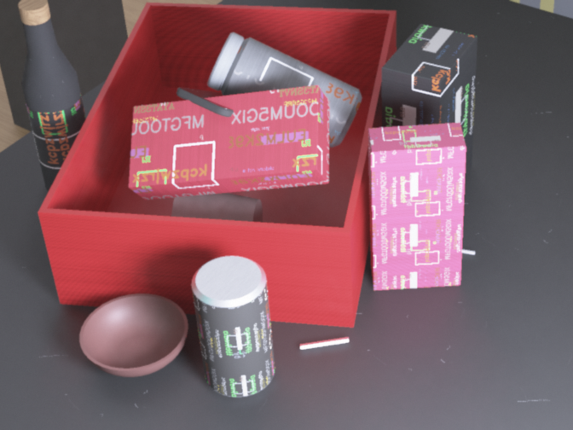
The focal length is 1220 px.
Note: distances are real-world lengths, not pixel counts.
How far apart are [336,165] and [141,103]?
0.817 feet

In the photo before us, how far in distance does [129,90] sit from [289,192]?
22.3 cm

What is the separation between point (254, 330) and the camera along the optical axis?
1079 millimetres

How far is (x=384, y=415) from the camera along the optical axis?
1.101m

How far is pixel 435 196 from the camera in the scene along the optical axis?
45.42 inches

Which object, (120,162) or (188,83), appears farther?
(188,83)

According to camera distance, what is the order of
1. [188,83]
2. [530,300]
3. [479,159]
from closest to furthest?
[530,300] < [479,159] < [188,83]

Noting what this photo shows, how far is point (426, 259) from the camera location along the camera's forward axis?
47.38 inches

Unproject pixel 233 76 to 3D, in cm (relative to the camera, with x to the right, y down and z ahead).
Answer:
(-5.4, -14.0, 123.5)

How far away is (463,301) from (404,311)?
0.196ft

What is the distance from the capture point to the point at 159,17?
147.1 centimetres

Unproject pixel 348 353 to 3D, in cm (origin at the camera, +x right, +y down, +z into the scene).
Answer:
(5.9, 13.2, 116.3)

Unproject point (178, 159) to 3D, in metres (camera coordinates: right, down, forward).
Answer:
(-0.107, -0.054, 1.208)

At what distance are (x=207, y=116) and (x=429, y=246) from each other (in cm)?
25.3

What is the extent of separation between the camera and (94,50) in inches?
115.39

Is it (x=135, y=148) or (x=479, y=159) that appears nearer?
(x=135, y=148)

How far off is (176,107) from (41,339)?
26.6 centimetres

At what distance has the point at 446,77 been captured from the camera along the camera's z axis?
121.7cm

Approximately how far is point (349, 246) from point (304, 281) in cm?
6.5

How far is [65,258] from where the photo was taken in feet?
3.935

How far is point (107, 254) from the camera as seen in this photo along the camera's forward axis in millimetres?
1186

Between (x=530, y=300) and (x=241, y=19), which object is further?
(x=241, y=19)

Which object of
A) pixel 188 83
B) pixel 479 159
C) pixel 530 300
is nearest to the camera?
pixel 530 300
